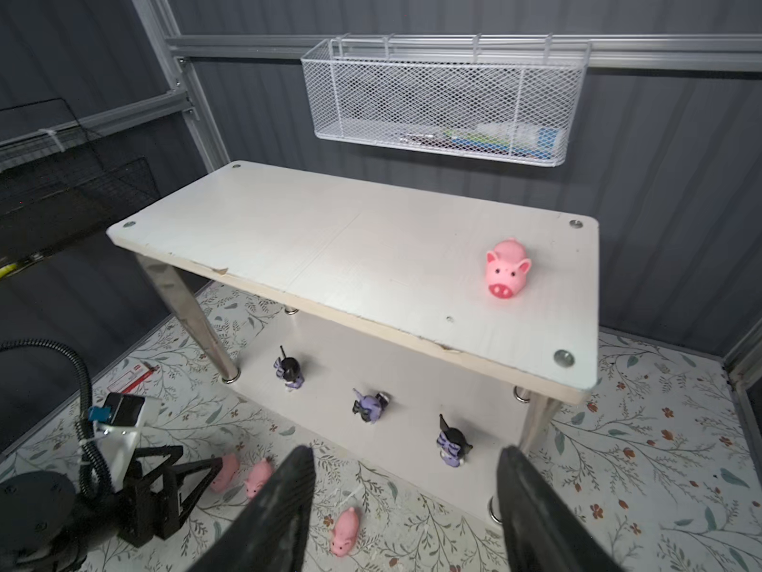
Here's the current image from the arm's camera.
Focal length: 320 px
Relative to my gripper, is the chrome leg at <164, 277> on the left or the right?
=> Left!
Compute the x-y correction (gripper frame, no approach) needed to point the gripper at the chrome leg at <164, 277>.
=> 30.0 cm left, 9.2 cm down.
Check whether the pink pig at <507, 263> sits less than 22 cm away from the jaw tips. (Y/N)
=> Y.
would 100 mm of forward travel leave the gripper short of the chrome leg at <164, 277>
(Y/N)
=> Y.
